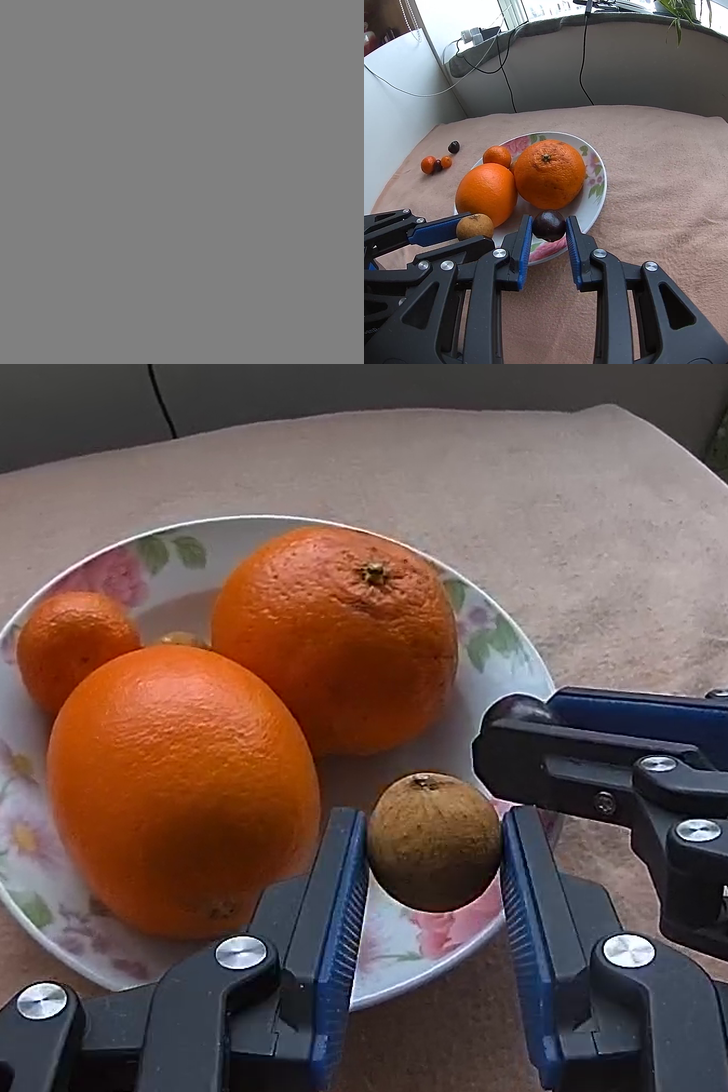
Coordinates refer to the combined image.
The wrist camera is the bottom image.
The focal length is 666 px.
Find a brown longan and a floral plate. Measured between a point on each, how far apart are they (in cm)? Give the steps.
Brown longan: pixel (434, 841), depth ≈ 10.9 cm
Floral plate: pixel (513, 640), depth ≈ 22.1 cm
Difference across the image ≈ 4.5 cm
Depth difference = 22.1 - 10.9 = 11.2 cm
Straight-line distance = √(difference across the image² + depth difference²) = √(4.5² + 11.2²) = 12.1 cm
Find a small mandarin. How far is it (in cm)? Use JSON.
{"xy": [76, 646], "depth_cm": 16.3}
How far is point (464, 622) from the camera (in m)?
0.231
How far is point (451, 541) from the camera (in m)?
0.308
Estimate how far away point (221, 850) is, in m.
0.123
